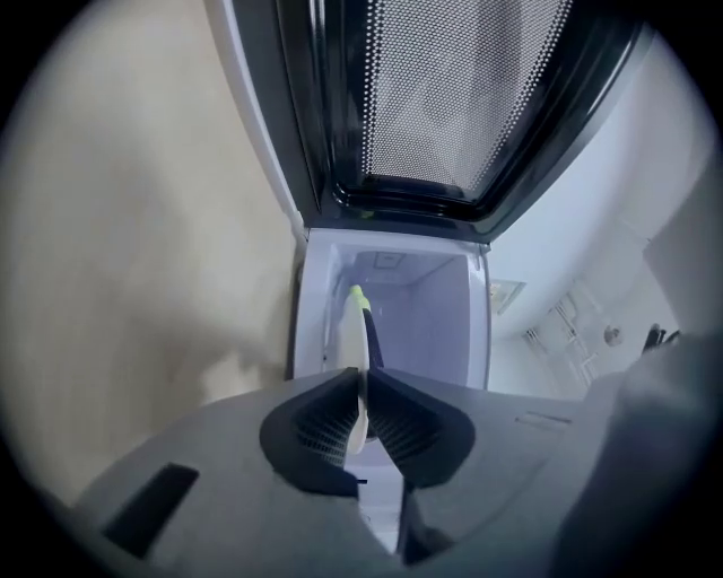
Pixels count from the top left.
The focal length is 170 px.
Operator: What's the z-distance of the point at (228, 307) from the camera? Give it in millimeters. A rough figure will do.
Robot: 102
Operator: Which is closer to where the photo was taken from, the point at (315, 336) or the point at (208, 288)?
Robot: point at (208, 288)
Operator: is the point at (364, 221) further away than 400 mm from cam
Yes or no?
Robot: no
